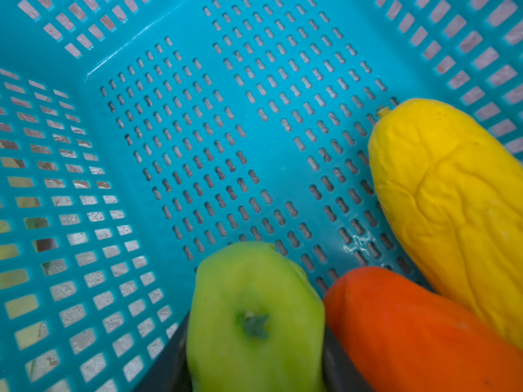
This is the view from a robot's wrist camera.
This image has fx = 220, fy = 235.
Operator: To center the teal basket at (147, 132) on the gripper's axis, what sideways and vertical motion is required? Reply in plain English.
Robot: The gripper should go 74 mm to the left and 50 mm up.
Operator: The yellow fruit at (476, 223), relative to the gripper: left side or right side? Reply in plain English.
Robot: The answer is right.
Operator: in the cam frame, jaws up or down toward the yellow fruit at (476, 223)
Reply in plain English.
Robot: Up, in the camera frame.
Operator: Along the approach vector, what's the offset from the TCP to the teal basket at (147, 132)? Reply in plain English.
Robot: 102 mm from the fingertips.
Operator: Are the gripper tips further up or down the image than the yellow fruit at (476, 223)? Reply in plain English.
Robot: In the image, the gripper tips appear further down.
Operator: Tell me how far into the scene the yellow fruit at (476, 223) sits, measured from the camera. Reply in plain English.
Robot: It's roughly 89 mm from the lens.
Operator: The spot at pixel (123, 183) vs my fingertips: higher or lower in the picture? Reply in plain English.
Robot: In the picture, the spot at pixel (123, 183) appears higher than the fingertips.
